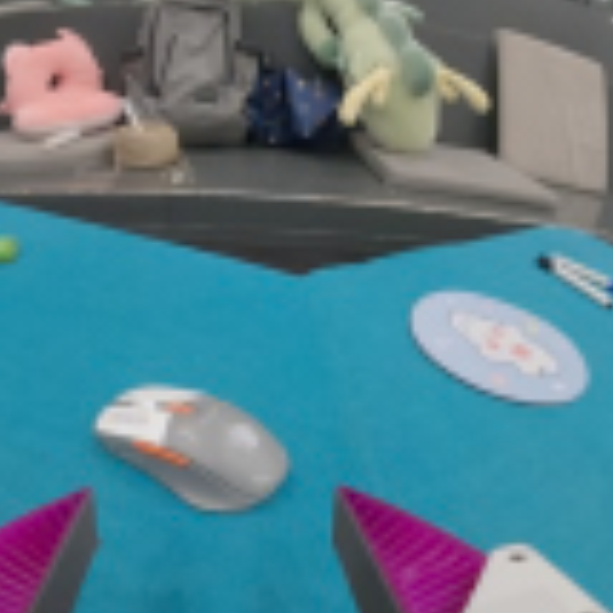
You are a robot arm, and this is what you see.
Operator: Which of point (564,2) and point (472,54) is at the greater distance from the camera?
Robot: point (564,2)
Operator: How far is point (283,581) from me, looking through this camera? A rough figure will do.
Robot: 24 cm
Operator: I need to know: is point (203,134) nearer the camera than point (100,610) is?
Robot: nope
Operator: If you stretched a string from point (472,54) straight to point (203,134), how long would it be? A rough figure will do.
Robot: 89 cm
Operator: Can you tell how far point (71,392) is from the camera? A rough figure will do.
Robot: 34 cm
